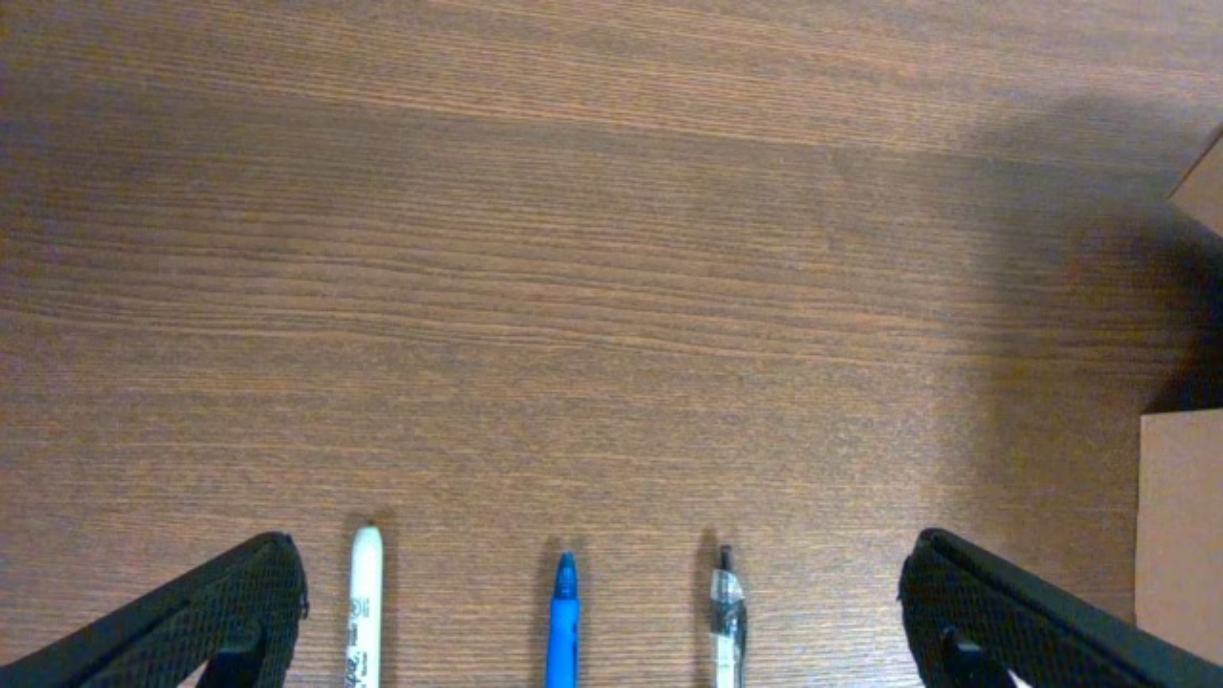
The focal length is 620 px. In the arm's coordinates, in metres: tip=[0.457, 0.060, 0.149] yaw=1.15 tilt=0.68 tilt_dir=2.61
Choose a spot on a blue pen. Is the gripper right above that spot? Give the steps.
Blue pen: at (566, 604)
Where the gripper would land: (575, 515)
Offset right in the picture ≈ -0.003 m
Offset up in the picture ≈ -0.032 m
Picture right, in the arm's axes = (cos(yaw), sin(yaw)) = (cos(1.15), sin(1.15)) = (0.408, 0.913)
Picture up, in the arm's axes = (-sin(yaw), cos(yaw)) = (-0.913, 0.408)
Move = offset right × picture right + offset up × picture up = -0.003 × (0.408, 0.913) + (-0.032) × (-0.913, 0.408) = (0.028, -0.016) m
Goal = tip + move = (0.457, 0.060) + (0.028, -0.016) = (0.485, 0.044) m
Length of the move = √(0.028² + (-0.016)²) = 0.032 m
Lined up (within 0.02 m)? 0.032 ≥ 0.02, so no
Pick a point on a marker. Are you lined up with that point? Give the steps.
Marker: at (367, 545)
Where the gripper would land: (575, 515)
Offset right in the picture ≈ -0.078 m
Offset up in the picture ≈ -0.011 m
Picture right, in the arm's axes = (cos(yaw), sin(yaw)) = (cos(1.15), sin(1.15)) = (0.408, 0.913)
Picture up, in the arm's axes = (-sin(yaw), cos(yaw)) = (-0.913, 0.408)
Move = offset right × picture right + offset up × picture up = -0.078 × (0.408, 0.913) + (-0.011) × (-0.913, 0.408) = (-0.022, -0.076) m
Goal = tip + move = (0.457, 0.060) + (-0.022, -0.076) = (0.435, -0.016) m
Length of the move = √((-0.022)² + (-0.076)²) = 0.079 m
Lined up (within 0.02 m)? 0.079 ≥ 0.02, so no
